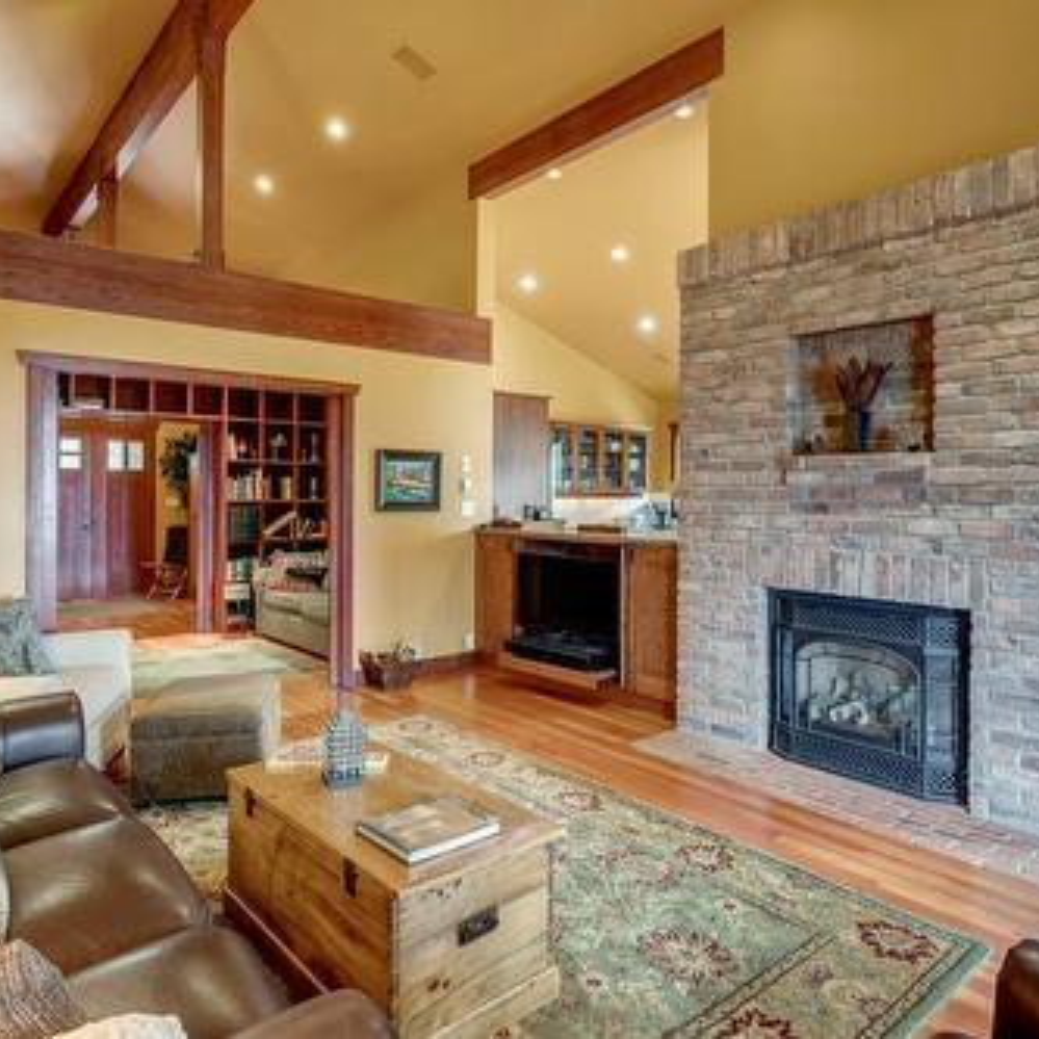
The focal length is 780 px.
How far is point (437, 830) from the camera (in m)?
2.05
